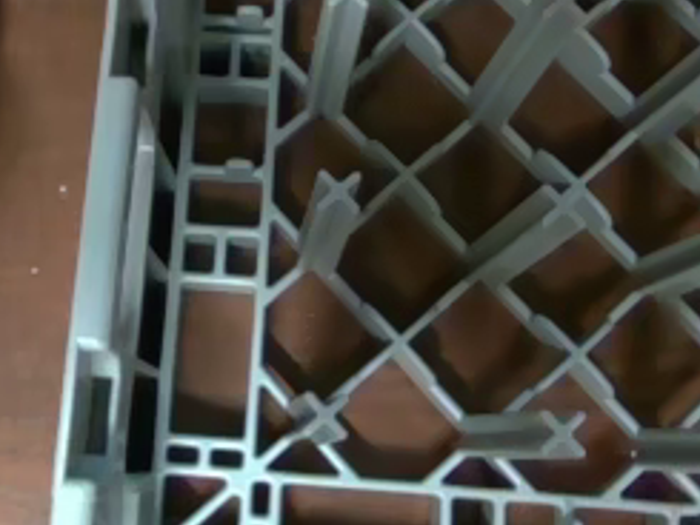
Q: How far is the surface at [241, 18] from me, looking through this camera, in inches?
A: 12.0 in
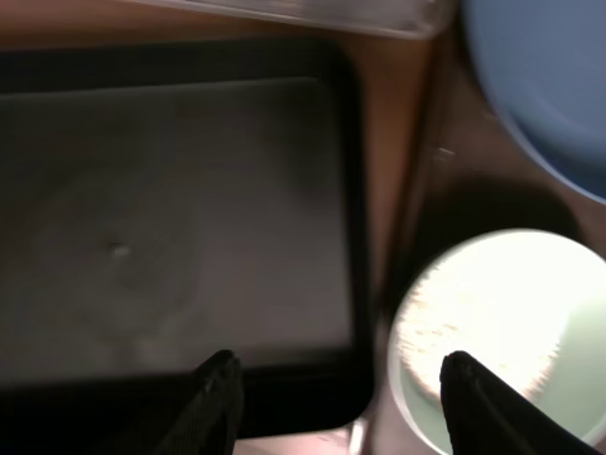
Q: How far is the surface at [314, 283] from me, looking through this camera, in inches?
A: 9.1 in
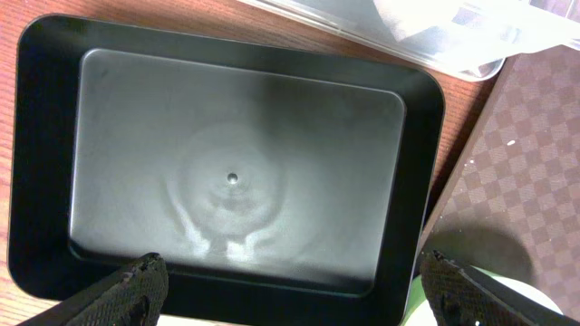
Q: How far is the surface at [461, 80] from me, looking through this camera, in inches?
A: 8.8 in
